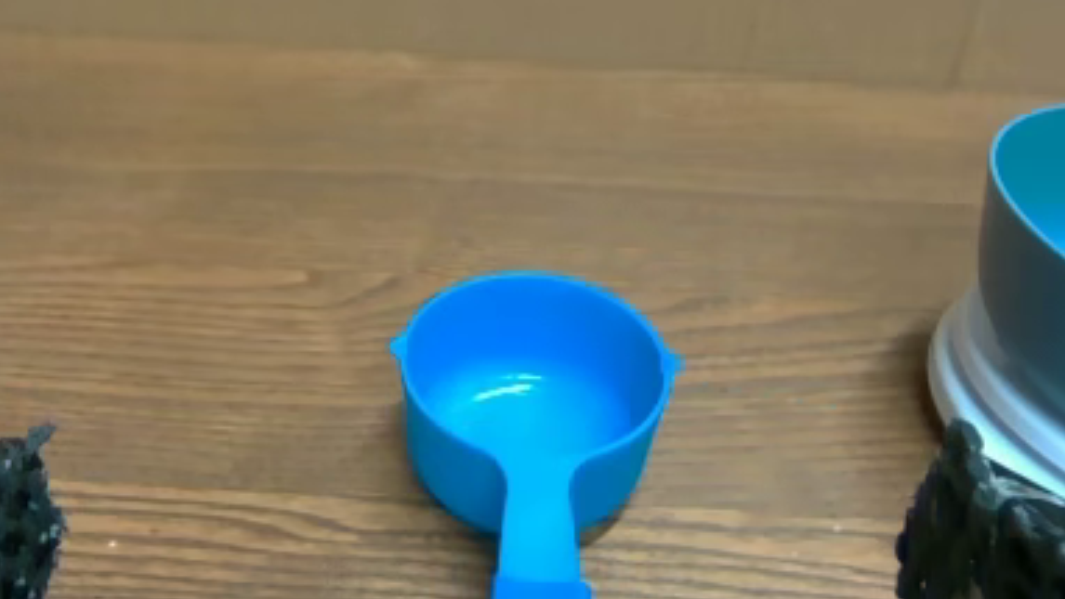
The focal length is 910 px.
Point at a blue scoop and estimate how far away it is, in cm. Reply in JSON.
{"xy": [536, 366], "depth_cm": 33.4}
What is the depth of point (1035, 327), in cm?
28.1
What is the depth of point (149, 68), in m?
0.571
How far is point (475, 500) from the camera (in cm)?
26.6
